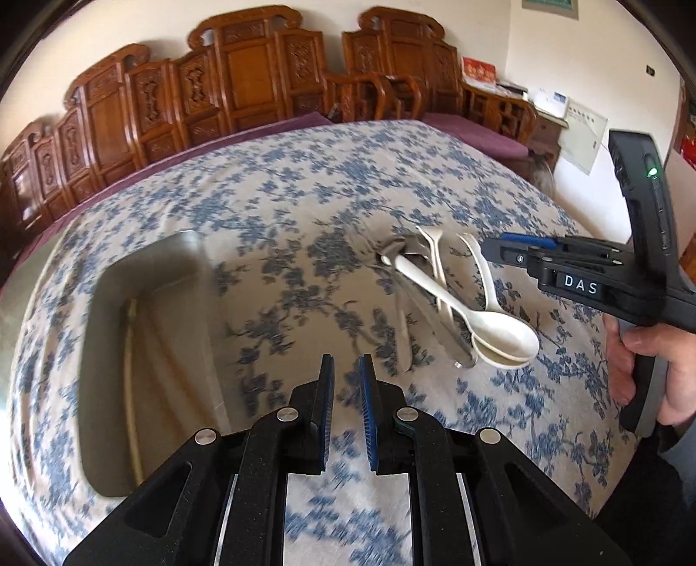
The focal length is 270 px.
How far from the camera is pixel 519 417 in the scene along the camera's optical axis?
0.153 m

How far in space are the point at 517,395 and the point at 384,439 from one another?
155 mm

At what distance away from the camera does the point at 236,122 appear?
36.57 inches

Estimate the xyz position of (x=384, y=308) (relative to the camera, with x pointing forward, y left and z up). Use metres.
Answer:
(0.217, -0.030, -0.010)

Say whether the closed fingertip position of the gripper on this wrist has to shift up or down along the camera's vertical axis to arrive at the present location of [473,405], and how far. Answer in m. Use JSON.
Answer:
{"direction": "down", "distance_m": 0.042}

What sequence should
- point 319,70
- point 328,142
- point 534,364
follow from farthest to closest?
point 319,70
point 328,142
point 534,364

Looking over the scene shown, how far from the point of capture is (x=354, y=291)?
229 mm

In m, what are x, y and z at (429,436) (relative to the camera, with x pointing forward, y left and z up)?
(0.068, -0.024, -0.041)

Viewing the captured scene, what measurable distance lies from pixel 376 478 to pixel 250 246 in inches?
9.60

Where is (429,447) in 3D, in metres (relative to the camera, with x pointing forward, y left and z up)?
(0.064, -0.023, -0.042)

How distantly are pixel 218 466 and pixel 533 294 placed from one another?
287mm

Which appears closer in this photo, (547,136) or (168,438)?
(168,438)

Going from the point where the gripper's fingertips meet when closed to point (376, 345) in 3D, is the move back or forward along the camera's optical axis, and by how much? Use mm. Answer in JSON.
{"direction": "forward", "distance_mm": 65}

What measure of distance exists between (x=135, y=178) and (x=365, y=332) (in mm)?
1171

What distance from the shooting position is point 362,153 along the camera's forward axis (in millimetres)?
432

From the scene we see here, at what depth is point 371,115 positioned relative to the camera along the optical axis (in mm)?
728

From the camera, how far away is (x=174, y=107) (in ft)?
2.496

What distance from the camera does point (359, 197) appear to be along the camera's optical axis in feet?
1.075

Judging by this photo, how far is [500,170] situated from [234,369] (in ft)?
1.813

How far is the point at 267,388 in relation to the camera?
174mm

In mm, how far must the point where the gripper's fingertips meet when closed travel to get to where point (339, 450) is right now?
64

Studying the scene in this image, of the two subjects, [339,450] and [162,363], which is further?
[162,363]

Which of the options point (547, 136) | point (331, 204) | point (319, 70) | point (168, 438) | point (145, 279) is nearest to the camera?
point (168, 438)

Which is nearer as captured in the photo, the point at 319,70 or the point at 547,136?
the point at 319,70

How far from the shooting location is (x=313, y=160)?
0.411m

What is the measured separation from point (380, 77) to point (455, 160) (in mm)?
422

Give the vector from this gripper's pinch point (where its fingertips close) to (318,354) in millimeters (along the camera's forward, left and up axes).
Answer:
(62, 21, -7)
